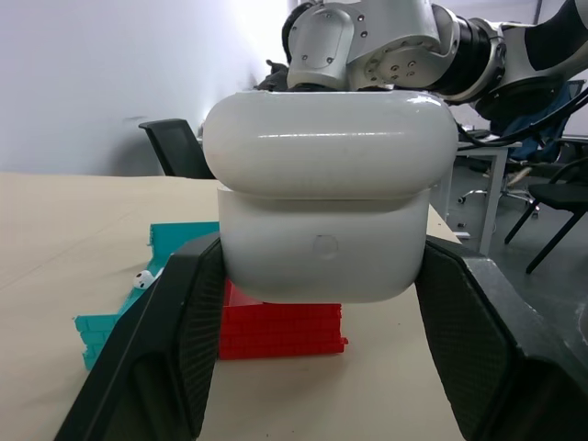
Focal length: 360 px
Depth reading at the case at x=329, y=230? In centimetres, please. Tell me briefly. 8.0 centimetres or so.
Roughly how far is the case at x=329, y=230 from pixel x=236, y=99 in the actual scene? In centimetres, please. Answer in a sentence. The distance is about 3.5 centimetres.
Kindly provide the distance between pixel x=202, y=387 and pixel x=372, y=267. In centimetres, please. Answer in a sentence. They're about 4.4 centimetres apart.
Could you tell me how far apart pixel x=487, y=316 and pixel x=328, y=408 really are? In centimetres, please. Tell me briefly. Roughly 17.2 centimetres.
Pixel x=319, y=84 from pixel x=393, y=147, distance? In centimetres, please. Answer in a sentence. The distance is about 19.6 centimetres.
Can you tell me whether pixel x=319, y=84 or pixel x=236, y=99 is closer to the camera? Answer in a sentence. Pixel x=236, y=99 sits closer.
